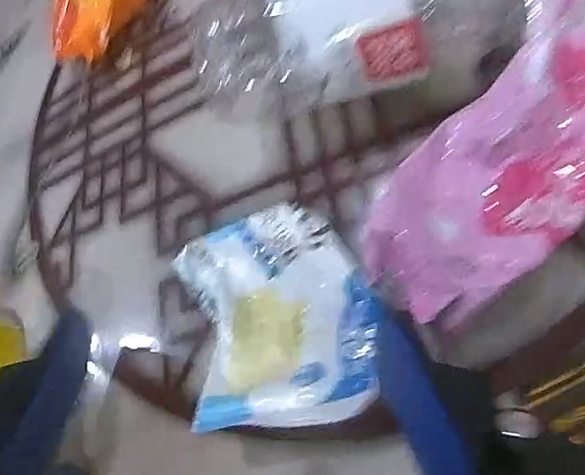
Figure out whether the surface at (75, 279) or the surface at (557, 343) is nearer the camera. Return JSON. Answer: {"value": "surface at (557, 343)"}
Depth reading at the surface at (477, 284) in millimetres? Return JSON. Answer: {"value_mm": 148}
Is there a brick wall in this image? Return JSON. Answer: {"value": false}
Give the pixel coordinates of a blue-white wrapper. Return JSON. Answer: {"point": [284, 322]}
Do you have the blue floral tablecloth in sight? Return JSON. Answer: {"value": false}
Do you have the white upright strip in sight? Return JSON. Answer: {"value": false}
